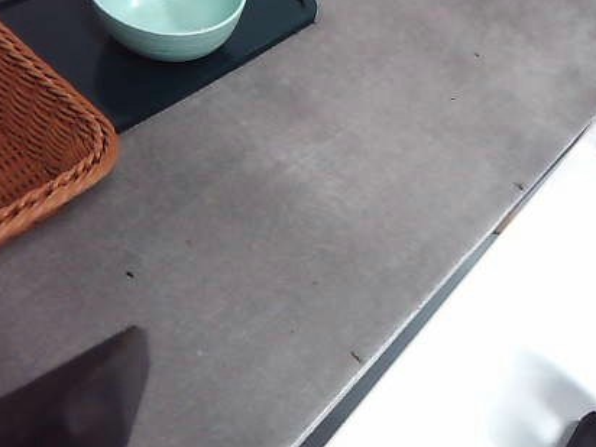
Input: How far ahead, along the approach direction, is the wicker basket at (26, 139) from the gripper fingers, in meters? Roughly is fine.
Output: Approximately 0.33 meters.
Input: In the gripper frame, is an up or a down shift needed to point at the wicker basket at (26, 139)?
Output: Down.
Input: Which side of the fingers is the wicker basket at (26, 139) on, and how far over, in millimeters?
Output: 251 millimeters to the left.
